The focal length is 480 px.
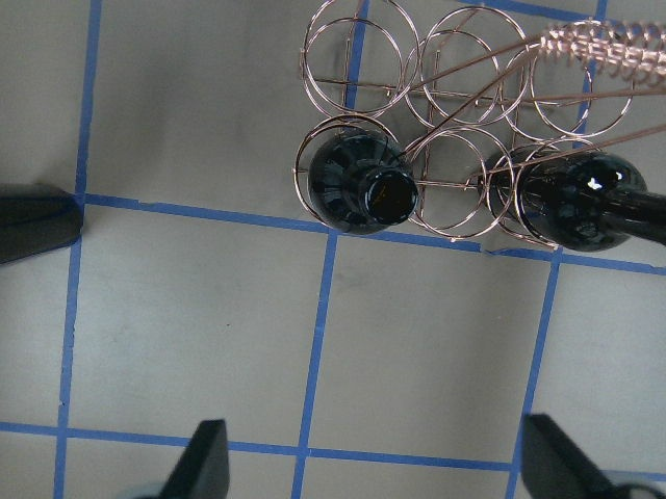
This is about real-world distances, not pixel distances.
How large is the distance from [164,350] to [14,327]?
0.479ft

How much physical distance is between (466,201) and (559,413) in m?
0.259

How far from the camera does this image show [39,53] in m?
0.436

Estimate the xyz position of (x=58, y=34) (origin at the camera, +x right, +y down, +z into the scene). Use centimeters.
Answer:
(-25.6, -19.3, 43.5)

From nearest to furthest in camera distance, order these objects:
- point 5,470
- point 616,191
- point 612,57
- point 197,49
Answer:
point 612,57 → point 616,191 → point 197,49 → point 5,470

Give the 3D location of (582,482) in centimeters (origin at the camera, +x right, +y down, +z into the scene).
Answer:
(5.6, 5.4, 11.0)

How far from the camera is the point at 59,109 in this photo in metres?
0.445

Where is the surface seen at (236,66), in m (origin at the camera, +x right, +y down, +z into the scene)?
(-0.096, -0.170, 0.452)

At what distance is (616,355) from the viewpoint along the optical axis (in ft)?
1.719

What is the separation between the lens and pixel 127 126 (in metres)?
0.451

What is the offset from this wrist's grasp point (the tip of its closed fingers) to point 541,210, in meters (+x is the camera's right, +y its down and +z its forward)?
(0.136, -0.086, 0.188)

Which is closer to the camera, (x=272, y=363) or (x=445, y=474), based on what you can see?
(x=272, y=363)

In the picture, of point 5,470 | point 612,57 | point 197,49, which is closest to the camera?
point 612,57

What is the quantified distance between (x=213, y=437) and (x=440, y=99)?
0.417 metres

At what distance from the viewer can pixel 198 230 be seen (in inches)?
18.48

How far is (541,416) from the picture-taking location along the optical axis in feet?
0.463

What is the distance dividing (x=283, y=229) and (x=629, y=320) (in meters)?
0.385

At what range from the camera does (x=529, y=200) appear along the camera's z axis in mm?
361

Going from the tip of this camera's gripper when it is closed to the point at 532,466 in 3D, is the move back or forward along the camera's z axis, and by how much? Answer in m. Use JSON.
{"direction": "back", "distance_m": 0.023}

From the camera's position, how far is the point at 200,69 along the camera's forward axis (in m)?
0.450

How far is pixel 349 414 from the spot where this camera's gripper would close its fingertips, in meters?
0.367

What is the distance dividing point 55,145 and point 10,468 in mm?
331

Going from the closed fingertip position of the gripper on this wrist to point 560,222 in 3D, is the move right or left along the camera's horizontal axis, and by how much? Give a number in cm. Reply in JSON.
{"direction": "right", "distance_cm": 14.3}

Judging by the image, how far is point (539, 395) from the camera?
1.715 feet

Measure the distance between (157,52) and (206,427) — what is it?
1.331 ft

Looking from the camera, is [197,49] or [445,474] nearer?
[197,49]

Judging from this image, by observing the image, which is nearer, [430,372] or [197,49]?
[197,49]
